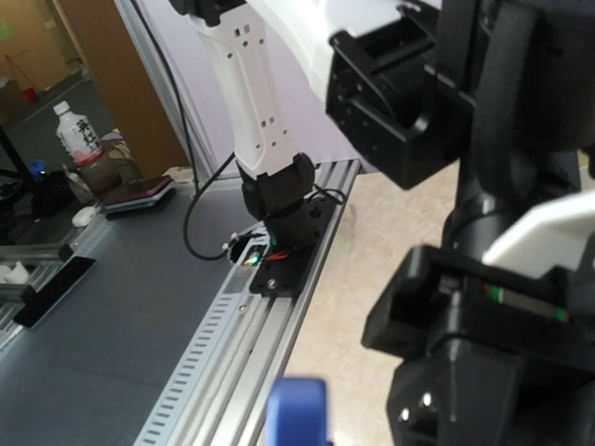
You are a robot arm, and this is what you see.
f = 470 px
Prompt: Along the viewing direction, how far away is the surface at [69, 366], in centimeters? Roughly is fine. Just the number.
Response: 59

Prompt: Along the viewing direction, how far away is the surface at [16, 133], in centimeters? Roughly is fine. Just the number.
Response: 494

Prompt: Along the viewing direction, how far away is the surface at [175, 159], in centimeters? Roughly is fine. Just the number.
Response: 177

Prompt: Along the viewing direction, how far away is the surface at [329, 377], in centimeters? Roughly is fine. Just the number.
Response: 46

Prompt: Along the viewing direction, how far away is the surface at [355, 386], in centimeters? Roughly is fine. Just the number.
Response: 44

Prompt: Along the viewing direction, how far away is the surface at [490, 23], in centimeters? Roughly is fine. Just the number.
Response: 15

